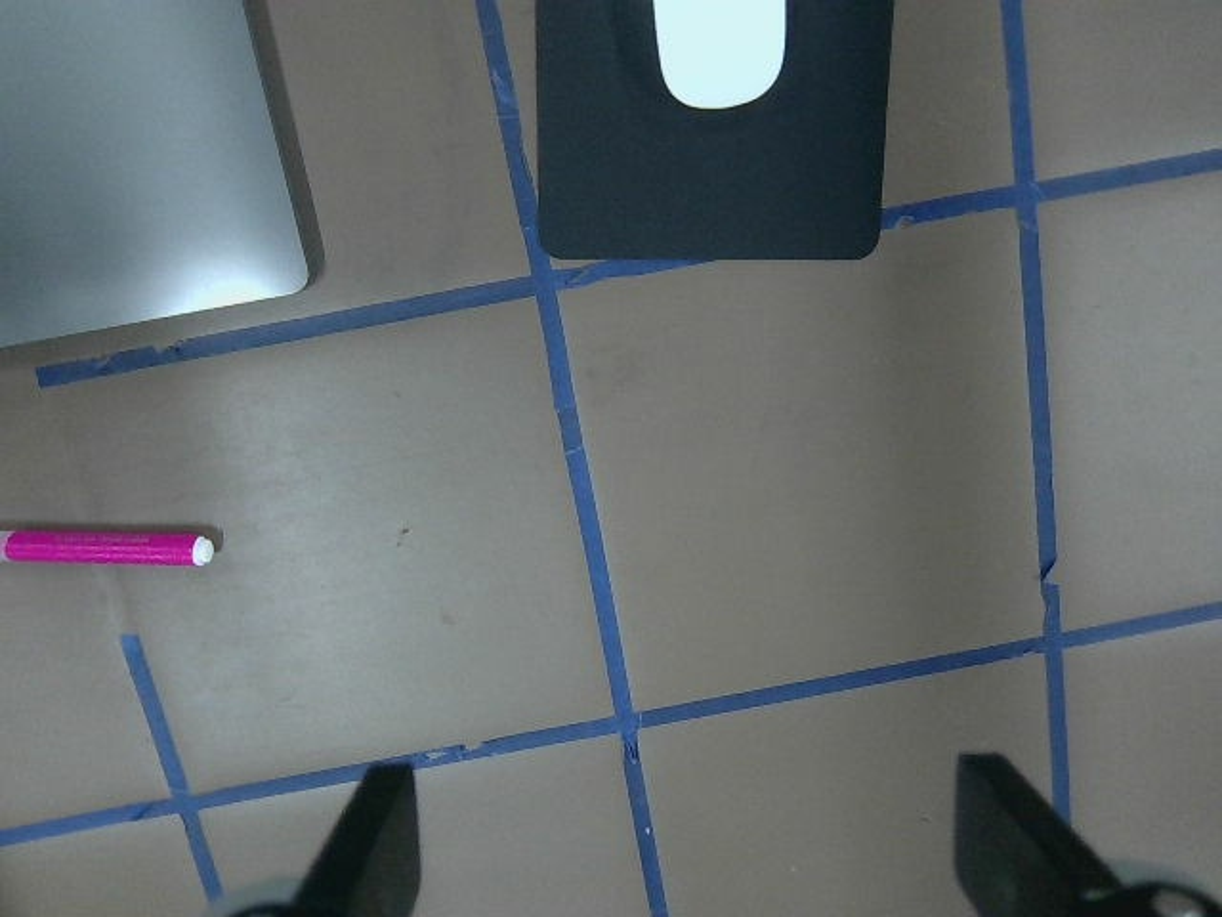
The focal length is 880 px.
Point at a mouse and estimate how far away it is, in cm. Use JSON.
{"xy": [724, 50], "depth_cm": 39.2}
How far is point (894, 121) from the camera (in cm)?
42.0
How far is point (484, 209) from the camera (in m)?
0.42
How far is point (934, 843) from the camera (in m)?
0.51
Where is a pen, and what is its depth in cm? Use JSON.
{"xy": [107, 551], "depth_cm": 44.0}
